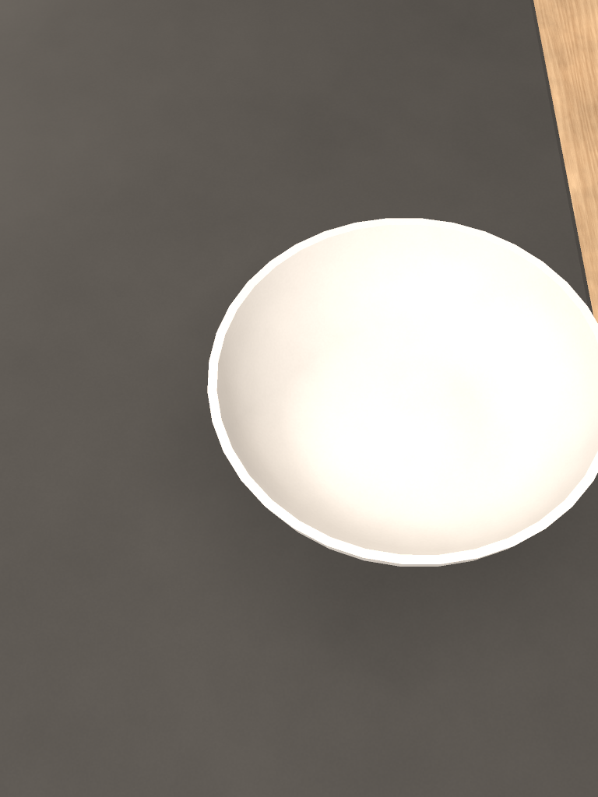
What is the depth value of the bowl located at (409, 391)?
Estimated at 43.6 cm.

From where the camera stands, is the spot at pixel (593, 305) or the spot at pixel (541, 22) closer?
That would be the spot at pixel (593, 305).

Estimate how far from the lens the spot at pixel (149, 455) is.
The camera is 42.8 cm from the spot at pixel (149, 455).

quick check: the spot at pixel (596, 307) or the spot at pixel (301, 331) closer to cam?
Going with the spot at pixel (301, 331).

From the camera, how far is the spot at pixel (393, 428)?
42.8 cm.

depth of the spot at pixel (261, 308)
Looks like 42.8 cm.

